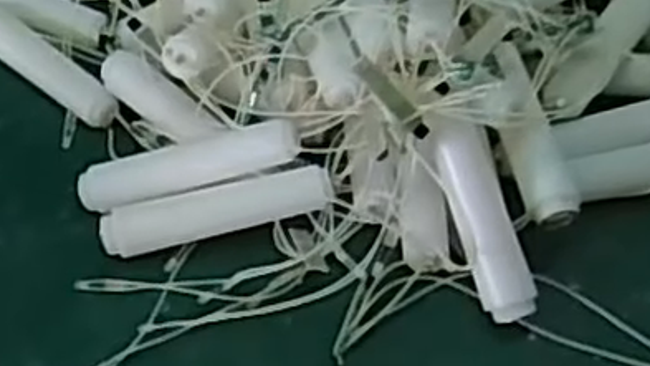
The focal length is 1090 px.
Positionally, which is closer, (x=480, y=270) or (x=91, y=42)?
(x=480, y=270)

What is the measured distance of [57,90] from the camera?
468 mm

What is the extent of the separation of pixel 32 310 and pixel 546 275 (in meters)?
0.194

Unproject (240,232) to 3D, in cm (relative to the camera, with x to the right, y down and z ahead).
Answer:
(-3.3, 1.9, 42.7)

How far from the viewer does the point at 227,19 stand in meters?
0.419

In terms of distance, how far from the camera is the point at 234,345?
1.305 feet

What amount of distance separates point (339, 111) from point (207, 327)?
93 mm

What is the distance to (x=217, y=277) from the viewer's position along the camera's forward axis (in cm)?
41.5

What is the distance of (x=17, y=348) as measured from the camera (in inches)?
15.62

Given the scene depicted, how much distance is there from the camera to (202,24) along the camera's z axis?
1.372 ft

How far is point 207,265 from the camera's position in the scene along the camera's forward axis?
41.9 centimetres

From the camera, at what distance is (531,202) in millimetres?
406

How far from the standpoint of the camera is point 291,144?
0.411 metres

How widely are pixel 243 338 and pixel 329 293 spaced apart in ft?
0.117

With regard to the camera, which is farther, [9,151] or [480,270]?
[9,151]

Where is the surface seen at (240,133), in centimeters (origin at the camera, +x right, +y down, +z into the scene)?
(-3.2, -1.9, 41.1)

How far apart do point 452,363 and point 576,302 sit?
53 millimetres

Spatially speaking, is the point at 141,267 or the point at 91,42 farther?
the point at 91,42

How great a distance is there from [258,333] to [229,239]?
4.4cm

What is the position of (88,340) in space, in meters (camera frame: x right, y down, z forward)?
(-0.088, 0.058, 0.400)

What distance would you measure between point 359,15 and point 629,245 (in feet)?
0.439
